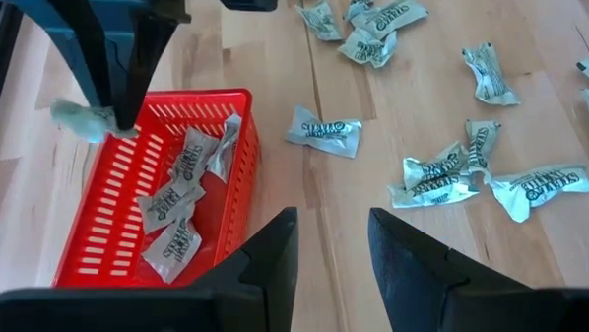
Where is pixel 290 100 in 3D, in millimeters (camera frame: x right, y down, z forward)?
(-4, -57, 280)

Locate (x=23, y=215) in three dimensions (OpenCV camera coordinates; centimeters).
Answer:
(-25.5, 4.6, 30.5)

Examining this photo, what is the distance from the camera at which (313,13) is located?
30.5 centimetres

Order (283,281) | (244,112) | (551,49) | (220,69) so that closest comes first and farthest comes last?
(283,281)
(244,112)
(551,49)
(220,69)

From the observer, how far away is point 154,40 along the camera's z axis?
194 millimetres

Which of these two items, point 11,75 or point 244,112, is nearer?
point 244,112

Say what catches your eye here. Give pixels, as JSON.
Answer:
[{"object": "red mesh basket", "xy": [245, 172]}]

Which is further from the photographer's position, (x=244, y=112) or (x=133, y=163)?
(x=133, y=163)

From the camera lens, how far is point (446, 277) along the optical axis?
60 millimetres

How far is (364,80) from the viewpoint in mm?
270

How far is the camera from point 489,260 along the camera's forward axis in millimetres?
202

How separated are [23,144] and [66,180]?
0.08 metres

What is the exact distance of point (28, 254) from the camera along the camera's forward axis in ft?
0.95

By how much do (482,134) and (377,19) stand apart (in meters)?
0.14

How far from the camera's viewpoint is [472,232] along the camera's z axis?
0.689ft

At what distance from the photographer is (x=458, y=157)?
0.22m

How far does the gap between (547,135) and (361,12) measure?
181 millimetres
